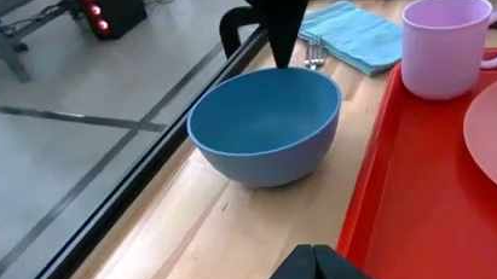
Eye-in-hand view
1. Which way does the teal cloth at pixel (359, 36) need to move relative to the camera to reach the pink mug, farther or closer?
Closer.
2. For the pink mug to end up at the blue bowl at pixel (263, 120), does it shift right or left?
Left.
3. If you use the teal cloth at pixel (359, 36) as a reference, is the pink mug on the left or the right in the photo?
Right.
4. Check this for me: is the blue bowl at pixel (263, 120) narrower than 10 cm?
Nope.
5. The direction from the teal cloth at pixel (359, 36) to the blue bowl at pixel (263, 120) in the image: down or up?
Down.
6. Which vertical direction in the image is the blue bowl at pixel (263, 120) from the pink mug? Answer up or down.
Down.
